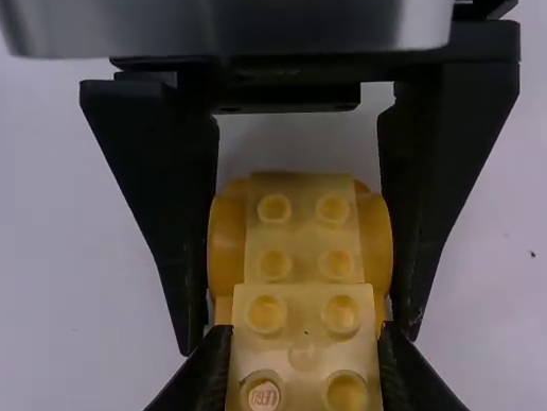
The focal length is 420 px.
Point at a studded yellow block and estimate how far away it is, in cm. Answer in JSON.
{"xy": [304, 388], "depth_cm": 8.4}
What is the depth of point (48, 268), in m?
0.147
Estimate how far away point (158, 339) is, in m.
0.137
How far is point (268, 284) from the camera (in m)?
0.103
